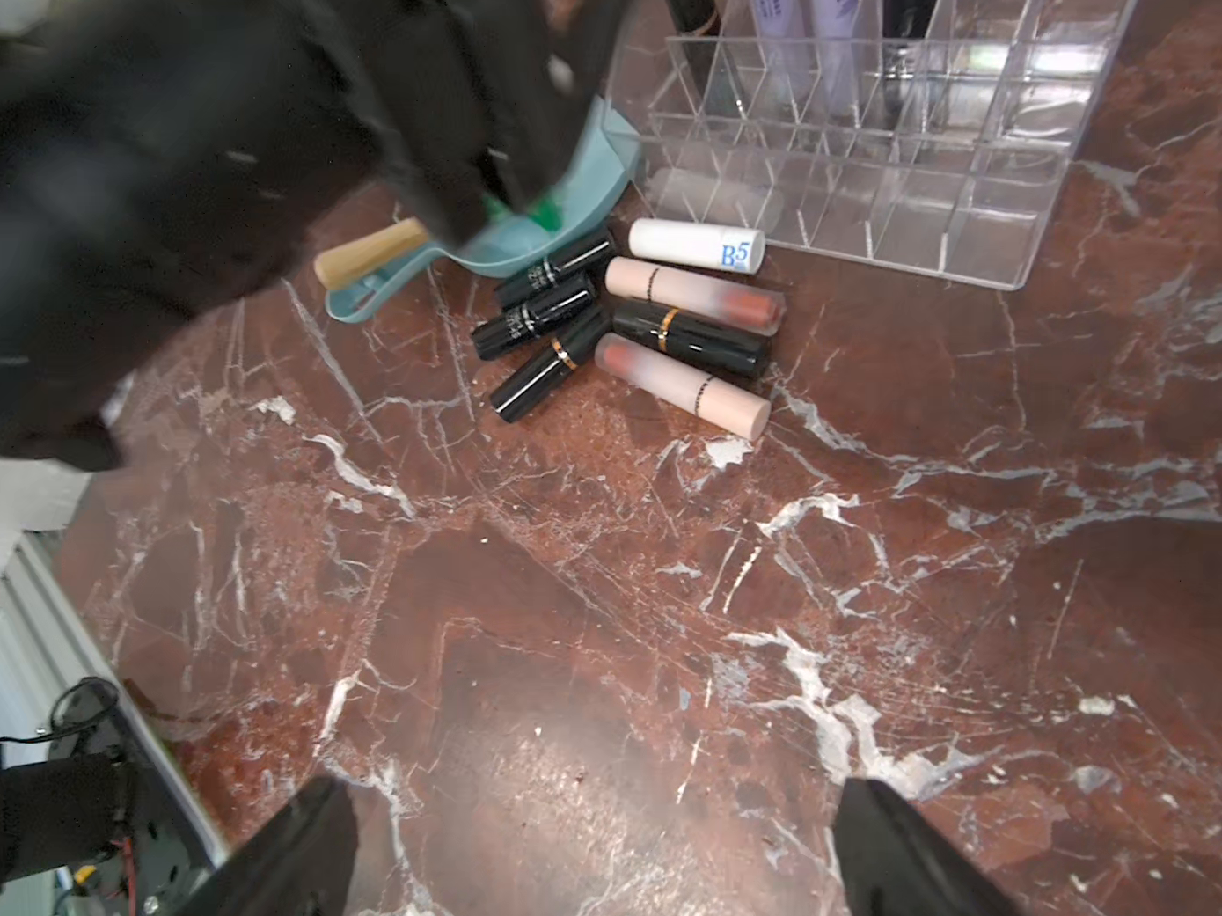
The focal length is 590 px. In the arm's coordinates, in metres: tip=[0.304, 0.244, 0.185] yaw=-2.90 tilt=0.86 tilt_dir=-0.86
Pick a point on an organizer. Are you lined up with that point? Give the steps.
Organizer: pixel (955, 233)
Spot straight below the gripper: (791, 708)
Gap right in the picture ≈ 0.084 m
Gap up in the picture ≈ 0.182 m
Picture right, in the arm's axes = (cos(yaw), sin(yaw)) = (cos(-2.90), sin(-2.90)) = (-0.971, -0.239)
Picture up, in the arm's axes = (-sin(yaw), cos(yaw)) = (0.239, -0.971)
Move = gap right * picture right + gap up * picture up = 0.084 * (-0.971, -0.239) + 0.182 * (0.239, -0.971) = (-0.038, -0.197) m
New position = tip + move = (0.304, 0.244) + (-0.038, -0.197) = (0.266, 0.047) m
Distance to move = sqrt((-0.038)^2 + (-0.197)^2) = 0.201 m
Lined up (within 0.02 m)? 0.201 >= 0.02, so no
